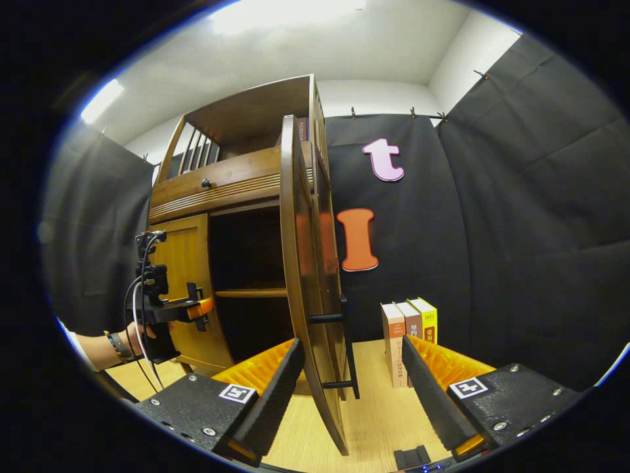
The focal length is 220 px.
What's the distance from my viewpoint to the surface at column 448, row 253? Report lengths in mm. Depth: 870 millimeters.
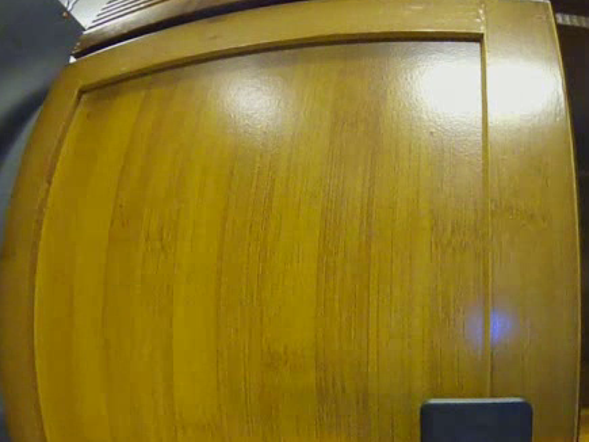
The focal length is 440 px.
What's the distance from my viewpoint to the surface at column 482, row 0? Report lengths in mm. Depth: 173 millimeters.
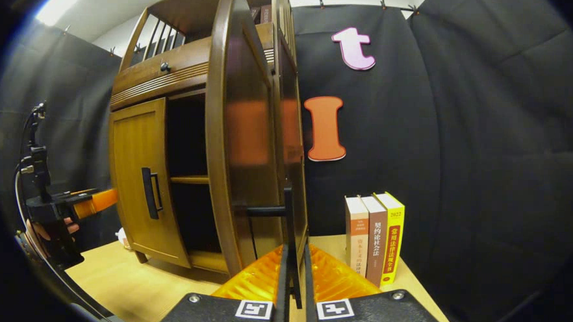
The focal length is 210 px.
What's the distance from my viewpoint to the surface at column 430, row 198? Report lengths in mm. Depth: 817 millimeters.
